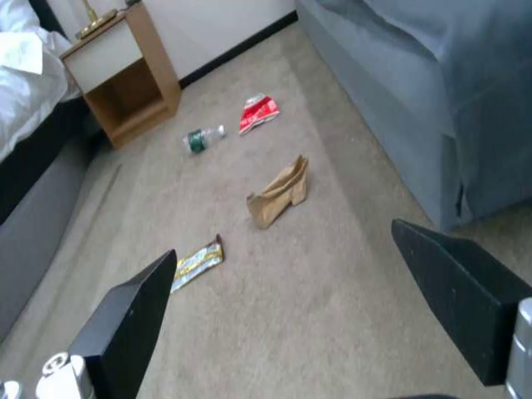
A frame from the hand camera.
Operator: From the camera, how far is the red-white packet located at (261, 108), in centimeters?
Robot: 105.4 centimeters
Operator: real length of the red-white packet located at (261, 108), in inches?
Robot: 5.5 inches
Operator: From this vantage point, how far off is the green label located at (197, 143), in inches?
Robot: 42.4 inches
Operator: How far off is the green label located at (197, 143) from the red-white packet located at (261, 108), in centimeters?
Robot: 27.2 centimeters
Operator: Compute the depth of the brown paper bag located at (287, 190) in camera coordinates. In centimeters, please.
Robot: 69.1 centimeters
